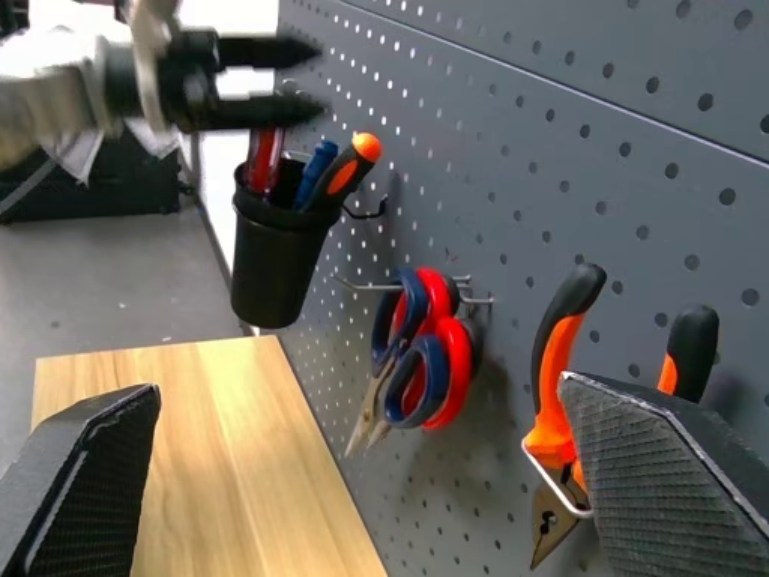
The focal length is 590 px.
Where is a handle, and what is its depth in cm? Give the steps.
Position in the image: (353, 164)
Edges: (314, 211), (375, 137)
Apparent size = sqrt((375 - 314)^2 + (211 - 137)^2) = 96 px
Actual size ≈ 6.4 cm
Distance from the camera = focal length * actual size / apparent size = 590 * 6.4 / 96 = 39.3 cm
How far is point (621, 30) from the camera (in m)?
0.220
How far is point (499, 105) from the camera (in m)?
0.288
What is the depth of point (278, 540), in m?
0.510
